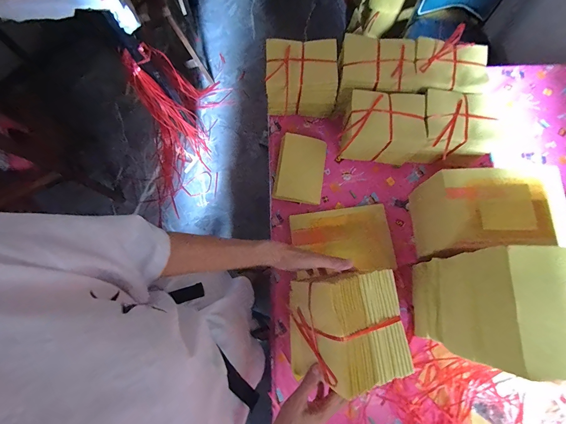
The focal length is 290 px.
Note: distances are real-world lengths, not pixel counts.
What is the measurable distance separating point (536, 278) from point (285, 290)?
0.434 meters

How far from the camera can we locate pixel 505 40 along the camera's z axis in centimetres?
120.4

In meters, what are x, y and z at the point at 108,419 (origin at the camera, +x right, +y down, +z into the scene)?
(-0.110, 0.131, 0.182)

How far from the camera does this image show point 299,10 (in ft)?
5.605

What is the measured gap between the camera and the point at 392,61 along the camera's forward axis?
65.2 centimetres

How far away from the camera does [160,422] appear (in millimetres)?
209

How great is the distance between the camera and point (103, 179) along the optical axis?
4.788 ft

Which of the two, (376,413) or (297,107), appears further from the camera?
(297,107)

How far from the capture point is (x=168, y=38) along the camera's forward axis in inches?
66.84

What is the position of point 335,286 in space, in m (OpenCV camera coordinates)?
(0.078, 0.111, 0.429)

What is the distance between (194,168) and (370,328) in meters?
1.296

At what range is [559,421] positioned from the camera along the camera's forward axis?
59.2 centimetres

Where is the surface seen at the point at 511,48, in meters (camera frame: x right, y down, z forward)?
(0.957, -0.686, 1.207)

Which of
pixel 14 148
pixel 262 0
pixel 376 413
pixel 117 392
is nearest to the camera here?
pixel 117 392

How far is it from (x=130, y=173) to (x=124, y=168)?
3.5 centimetres

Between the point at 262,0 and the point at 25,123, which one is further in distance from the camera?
the point at 262,0

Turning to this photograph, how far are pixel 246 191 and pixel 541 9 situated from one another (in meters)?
1.389

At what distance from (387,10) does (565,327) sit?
1471mm

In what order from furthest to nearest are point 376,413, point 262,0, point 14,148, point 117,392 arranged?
point 262,0, point 14,148, point 376,413, point 117,392

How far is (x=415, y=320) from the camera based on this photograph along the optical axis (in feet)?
2.048

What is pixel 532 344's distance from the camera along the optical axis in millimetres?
349

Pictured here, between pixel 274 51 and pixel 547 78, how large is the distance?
0.753 m

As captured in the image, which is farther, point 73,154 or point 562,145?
point 73,154
